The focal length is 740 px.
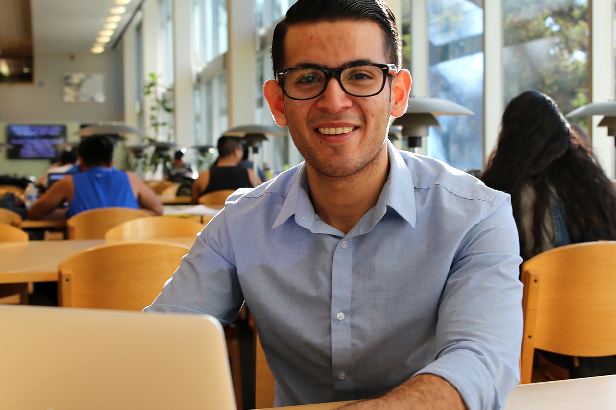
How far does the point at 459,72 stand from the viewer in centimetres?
562

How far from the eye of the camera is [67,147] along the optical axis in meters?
12.4

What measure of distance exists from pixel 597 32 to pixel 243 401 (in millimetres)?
3042

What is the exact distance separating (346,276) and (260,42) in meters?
8.24

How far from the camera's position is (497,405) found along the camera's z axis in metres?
0.93

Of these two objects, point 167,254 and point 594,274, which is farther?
point 167,254

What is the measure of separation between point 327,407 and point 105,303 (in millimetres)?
1464

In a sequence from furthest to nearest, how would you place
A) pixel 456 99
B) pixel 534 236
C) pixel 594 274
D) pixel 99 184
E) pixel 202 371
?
pixel 456 99, pixel 99 184, pixel 534 236, pixel 594 274, pixel 202 371

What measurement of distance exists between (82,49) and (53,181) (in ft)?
35.7

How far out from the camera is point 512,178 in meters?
2.34

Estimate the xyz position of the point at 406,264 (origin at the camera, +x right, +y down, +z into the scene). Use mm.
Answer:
(156, 95, 1171)

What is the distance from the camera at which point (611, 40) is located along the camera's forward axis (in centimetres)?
420

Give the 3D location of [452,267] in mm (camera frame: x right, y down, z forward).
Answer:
(226, 98, 1157)

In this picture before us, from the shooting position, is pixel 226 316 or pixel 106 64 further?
pixel 106 64

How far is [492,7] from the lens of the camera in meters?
5.14

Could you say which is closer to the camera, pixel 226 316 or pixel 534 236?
pixel 226 316

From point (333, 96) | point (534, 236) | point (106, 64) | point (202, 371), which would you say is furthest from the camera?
point (106, 64)

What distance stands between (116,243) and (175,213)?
2584 millimetres

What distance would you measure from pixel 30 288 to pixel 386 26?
2455 mm

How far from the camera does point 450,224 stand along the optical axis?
116 centimetres

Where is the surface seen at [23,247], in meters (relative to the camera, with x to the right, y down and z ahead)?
(-1.22, 0.18, 3.20)

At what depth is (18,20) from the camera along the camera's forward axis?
15441 mm

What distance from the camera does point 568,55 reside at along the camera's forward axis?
4.54 metres
